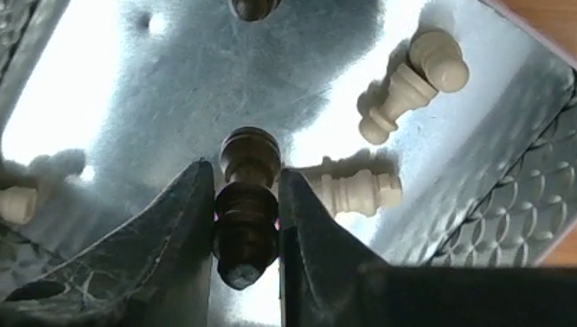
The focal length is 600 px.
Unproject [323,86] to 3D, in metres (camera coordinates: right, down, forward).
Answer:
(0.012, -0.027, 0.208)

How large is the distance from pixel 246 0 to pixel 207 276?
9.3cm

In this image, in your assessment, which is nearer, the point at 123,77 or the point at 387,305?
the point at 387,305

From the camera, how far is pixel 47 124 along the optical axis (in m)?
0.217

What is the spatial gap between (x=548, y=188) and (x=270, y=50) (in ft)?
0.329

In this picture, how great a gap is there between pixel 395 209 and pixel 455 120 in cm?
4.0

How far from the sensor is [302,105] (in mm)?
211

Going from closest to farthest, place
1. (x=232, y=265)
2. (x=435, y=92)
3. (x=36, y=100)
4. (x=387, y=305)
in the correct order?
(x=387, y=305), (x=232, y=265), (x=435, y=92), (x=36, y=100)

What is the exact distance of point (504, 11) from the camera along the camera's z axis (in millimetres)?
167

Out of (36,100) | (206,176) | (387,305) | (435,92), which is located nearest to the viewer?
(387,305)

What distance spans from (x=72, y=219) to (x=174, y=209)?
140 mm

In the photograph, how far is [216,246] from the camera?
0.094m

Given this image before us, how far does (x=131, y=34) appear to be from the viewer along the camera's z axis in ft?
0.660

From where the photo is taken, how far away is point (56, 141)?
0.721ft

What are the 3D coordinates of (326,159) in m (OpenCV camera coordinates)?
(0.014, -0.002, 0.220)

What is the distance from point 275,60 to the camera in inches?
8.03

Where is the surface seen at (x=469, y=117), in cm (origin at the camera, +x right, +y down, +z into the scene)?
(6.3, -1.6, 21.1)

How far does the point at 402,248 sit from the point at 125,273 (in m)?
0.165

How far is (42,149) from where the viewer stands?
22.1 cm

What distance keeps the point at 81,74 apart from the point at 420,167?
12.7 cm

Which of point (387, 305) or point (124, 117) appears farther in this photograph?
point (124, 117)

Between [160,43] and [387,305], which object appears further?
[160,43]

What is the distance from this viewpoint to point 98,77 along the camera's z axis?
208 millimetres
